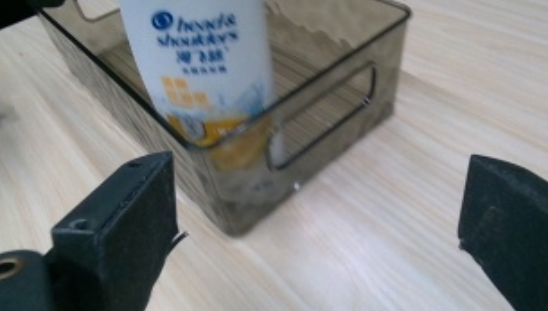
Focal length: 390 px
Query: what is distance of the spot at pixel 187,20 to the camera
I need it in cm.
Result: 14.6 centimeters
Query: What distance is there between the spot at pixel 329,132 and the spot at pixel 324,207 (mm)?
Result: 45 millimeters
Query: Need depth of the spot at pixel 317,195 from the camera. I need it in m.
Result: 0.239 meters
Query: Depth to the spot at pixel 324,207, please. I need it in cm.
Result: 23.3 centimeters
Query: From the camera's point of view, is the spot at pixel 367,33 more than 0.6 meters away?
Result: nope
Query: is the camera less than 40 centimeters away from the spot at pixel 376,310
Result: yep
